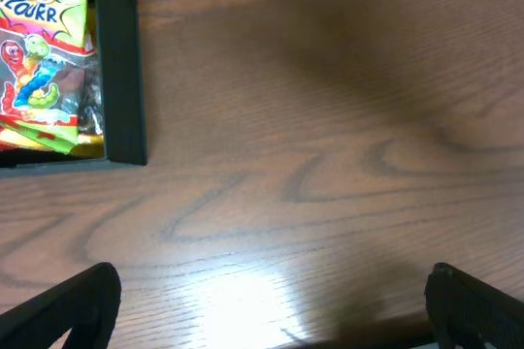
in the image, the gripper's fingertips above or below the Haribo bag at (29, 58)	below
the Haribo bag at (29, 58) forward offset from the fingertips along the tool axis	19.7 cm
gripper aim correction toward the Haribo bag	19.9 cm to the left, then 5.1 cm up
